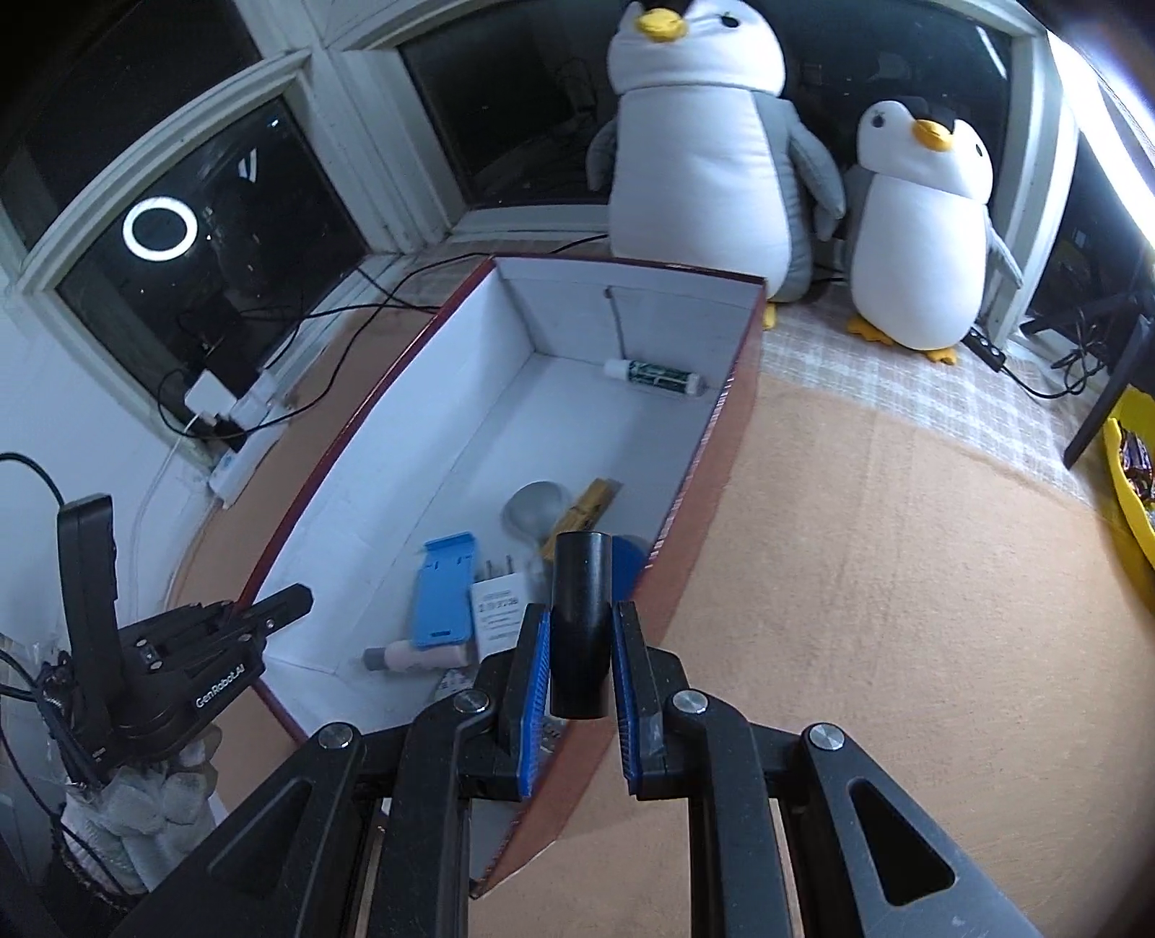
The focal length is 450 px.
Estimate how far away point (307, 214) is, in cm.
42.4
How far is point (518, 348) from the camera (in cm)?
34.6
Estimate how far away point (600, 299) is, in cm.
28.0
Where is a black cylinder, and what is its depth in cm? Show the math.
Pixel: (583, 561)
Endpoints: (581, 532), (581, 719)
Size in pixels = 719 − 532 = 187 px
Actual size ≈ 5.1 cm
Distance = focal length × actual size / size in pixels = 450 × 5.1 / 187 = 12.3 cm
